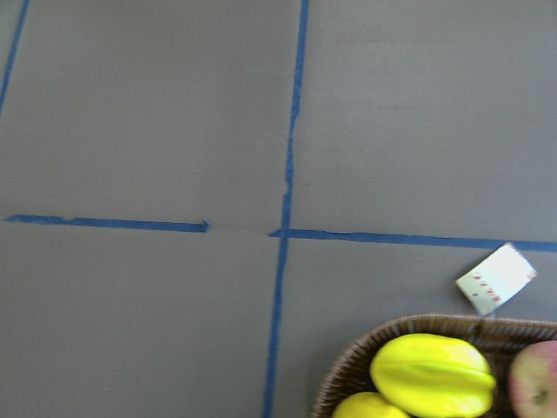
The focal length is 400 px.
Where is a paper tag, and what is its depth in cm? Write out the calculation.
Location: (506, 272)
Edge pixels: (470, 299), (524, 258)
Apparent size = √((524 - 470)² + (299 - 258)²) = 68 px
Physical size ≈ 7.5 cm
Depth = focal length × physical size / apparent size = 400 × 7.5 / 68 = 44.1 cm
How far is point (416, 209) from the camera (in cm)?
44.6
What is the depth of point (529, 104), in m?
0.466
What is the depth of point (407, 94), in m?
0.474
